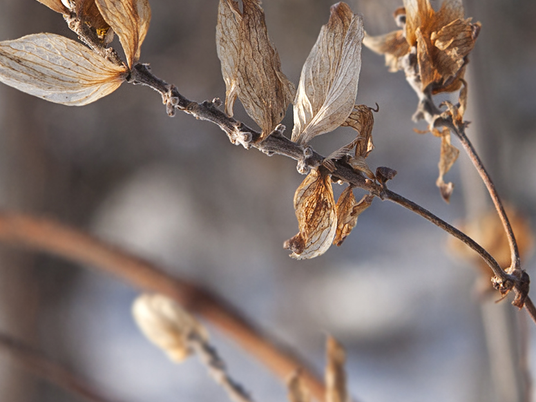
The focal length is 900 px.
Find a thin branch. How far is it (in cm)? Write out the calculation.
Location: (311, 163)
Edge pixels: (133, 71), (525, 277)
Apparent size = √((525 - 133)² + (277 - 71)²) = 443 px
Physical size ≈ 7.5 cm
Depth = focal length · physical size / apparent size = 900 · 7.5 / 443 = 15.2 cm
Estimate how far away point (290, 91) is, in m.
0.165
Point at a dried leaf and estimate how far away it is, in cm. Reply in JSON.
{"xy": [44, 67], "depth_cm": 15.2}
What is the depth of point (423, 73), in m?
0.170
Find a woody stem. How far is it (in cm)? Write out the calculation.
Location: (493, 194)
Edge pixels: (457, 124), (520, 269)
Apparent size = √((520 - 457)² + (269 - 124)²) = 158 px
Physical size ≈ 2.9 cm
Depth = focal length · physical size / apparent size = 900 · 2.9 / 158 = 16.5 cm
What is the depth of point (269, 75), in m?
0.162
